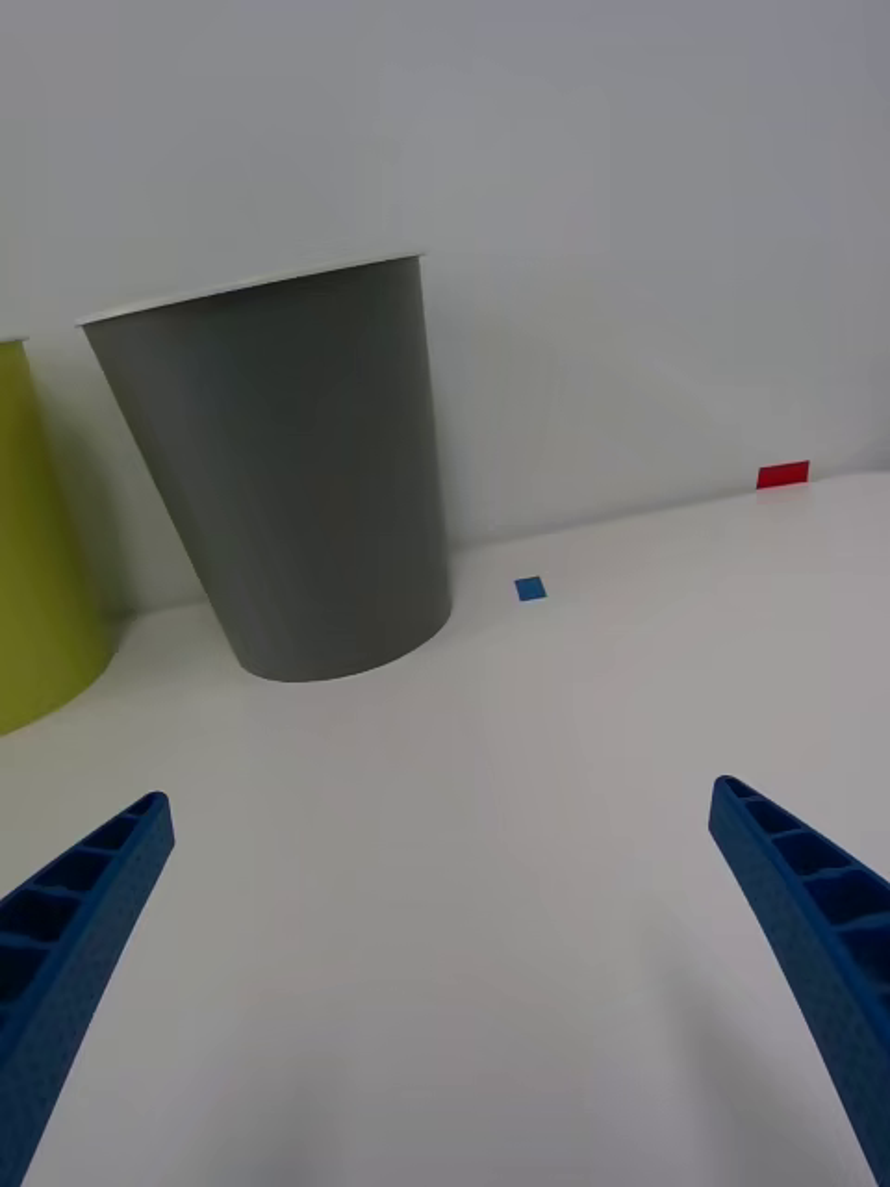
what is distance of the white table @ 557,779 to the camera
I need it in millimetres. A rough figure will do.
329 mm

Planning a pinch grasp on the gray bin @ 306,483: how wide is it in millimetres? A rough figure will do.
167 mm

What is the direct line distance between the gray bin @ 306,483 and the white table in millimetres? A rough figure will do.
201 mm

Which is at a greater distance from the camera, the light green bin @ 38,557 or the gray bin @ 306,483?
the light green bin

